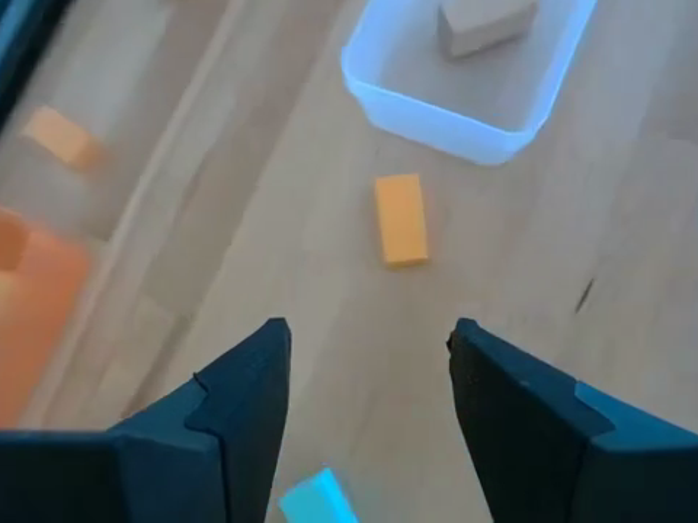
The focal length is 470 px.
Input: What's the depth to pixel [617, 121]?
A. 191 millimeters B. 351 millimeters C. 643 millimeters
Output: B.
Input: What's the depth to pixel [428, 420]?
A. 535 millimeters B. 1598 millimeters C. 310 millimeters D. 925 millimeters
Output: C.
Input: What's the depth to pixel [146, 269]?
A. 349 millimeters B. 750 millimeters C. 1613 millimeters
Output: A.
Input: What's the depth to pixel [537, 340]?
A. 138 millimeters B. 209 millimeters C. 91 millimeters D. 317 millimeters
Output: D.
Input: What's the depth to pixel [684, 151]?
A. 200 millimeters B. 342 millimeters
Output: B.
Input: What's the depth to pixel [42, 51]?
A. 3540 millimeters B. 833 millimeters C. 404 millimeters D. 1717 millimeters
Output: C.
